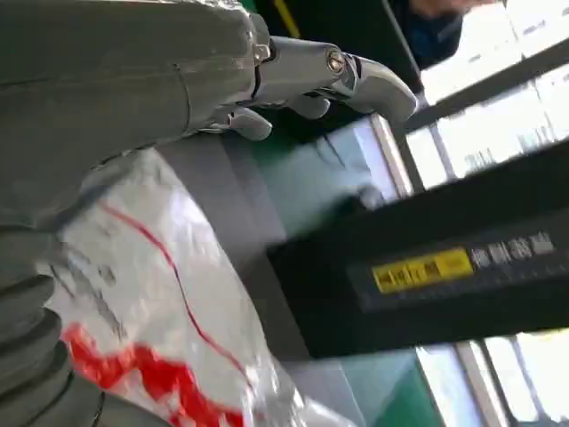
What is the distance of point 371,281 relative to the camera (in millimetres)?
308

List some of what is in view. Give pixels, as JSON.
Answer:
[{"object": "parcel", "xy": [144, 294]}]

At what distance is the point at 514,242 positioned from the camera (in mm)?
238

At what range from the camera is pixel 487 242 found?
0.812 ft

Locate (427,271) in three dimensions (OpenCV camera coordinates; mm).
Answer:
(108, 44, 278)

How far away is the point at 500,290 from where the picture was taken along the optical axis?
0.250 metres

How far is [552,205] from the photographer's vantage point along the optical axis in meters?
0.220

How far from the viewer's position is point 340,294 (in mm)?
328

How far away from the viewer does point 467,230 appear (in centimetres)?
25.4

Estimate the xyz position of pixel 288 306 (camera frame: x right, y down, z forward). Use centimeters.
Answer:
(0.5, 8.8, 36.1)

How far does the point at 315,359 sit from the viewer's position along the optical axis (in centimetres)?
35.5
